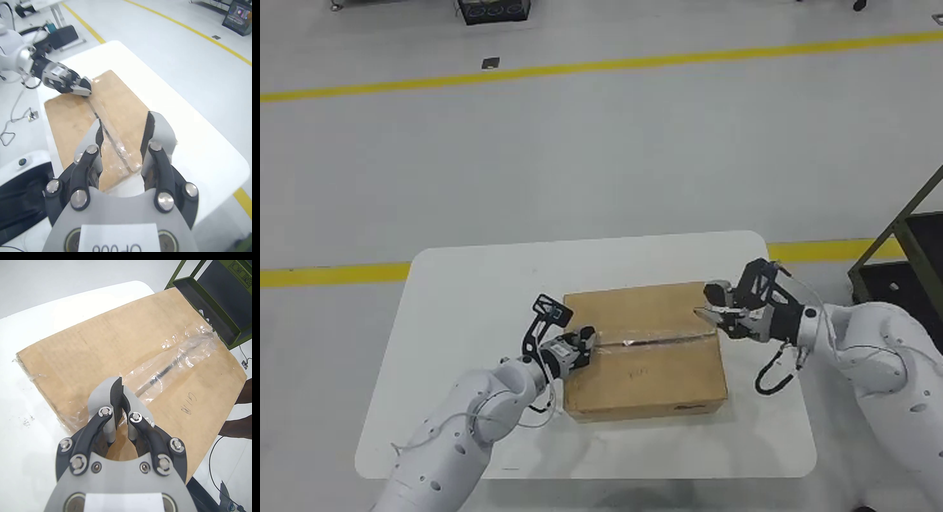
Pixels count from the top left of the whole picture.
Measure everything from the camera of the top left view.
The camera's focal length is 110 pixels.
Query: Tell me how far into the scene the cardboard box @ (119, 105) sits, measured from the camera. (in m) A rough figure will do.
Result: 0.31 m
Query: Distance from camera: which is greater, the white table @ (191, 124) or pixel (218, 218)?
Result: pixel (218, 218)
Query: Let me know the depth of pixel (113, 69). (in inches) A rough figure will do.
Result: 25 in
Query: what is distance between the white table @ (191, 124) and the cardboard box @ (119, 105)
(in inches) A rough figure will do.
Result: 12 in
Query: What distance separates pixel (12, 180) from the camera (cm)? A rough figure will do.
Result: 65 cm
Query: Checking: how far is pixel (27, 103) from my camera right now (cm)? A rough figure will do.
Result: 132 cm
